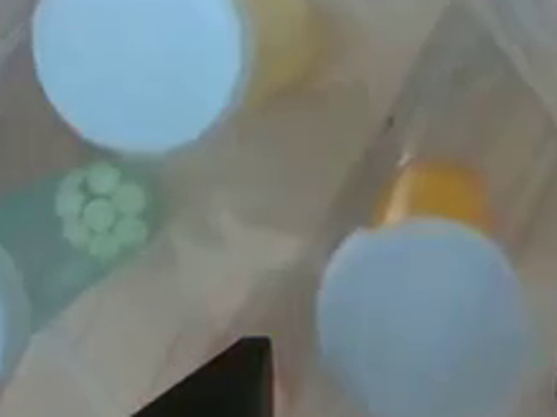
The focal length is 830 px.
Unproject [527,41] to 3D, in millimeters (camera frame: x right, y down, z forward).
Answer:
(47, -31, 152)

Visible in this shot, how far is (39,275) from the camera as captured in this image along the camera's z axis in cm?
13.3

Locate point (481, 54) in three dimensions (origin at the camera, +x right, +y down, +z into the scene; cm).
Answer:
(3.9, -2.9, 15.4)

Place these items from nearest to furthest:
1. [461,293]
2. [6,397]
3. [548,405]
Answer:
[461,293], [548,405], [6,397]

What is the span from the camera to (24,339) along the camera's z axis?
0.387 feet

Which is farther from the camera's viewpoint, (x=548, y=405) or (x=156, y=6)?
(x=548, y=405)

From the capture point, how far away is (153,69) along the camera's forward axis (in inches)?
3.93

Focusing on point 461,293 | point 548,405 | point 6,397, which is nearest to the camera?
point 461,293

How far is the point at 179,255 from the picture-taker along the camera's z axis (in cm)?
17.7

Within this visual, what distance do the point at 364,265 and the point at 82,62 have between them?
0.138 ft

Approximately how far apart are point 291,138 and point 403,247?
0.265ft

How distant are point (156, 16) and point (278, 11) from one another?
0.038 meters

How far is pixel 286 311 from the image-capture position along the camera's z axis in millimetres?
175

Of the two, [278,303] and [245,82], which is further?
[278,303]

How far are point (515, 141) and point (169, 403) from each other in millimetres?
98

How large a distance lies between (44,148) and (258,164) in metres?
0.045

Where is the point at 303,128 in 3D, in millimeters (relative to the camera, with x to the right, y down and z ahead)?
(5, -16, 164)

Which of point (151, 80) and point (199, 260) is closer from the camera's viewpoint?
point (151, 80)

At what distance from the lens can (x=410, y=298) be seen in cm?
8.9

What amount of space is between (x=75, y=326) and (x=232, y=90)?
4.06 inches

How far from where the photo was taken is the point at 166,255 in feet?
0.582

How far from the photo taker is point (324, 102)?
0.533 feet

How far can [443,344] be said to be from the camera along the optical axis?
0.089 m
